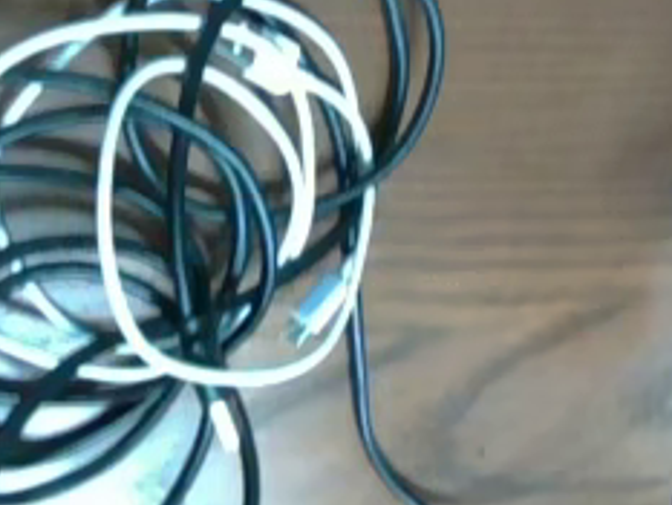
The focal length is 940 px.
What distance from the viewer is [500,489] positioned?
346 millimetres

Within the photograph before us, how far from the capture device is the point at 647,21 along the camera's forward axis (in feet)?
1.042

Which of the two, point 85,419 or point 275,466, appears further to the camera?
point 275,466

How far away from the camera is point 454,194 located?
0.993ft

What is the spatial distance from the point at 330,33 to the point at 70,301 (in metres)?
0.106

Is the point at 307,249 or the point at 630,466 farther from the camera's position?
the point at 630,466

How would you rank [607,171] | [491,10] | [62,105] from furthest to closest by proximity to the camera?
[607,171], [491,10], [62,105]

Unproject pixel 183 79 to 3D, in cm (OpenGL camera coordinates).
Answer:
(-3.8, 4.3, -22.7)

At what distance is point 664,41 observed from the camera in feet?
1.060

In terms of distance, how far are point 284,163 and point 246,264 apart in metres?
0.033

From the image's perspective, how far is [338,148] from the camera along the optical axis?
0.277 metres

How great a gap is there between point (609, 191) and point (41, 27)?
20.0 centimetres

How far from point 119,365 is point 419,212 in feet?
0.339

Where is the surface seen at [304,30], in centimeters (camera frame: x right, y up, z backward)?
(-0.9, 6.2, -25.8)

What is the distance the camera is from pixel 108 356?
264mm

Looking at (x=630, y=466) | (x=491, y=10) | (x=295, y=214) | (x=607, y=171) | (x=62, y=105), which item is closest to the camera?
(x=62, y=105)

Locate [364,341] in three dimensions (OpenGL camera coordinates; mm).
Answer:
(9, -28, -304)

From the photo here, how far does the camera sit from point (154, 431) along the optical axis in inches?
11.00

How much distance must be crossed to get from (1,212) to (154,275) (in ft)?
0.147

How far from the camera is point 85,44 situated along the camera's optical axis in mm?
232

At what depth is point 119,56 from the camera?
238mm

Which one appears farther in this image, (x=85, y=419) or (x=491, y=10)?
(x=491, y=10)

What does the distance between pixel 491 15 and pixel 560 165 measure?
59mm
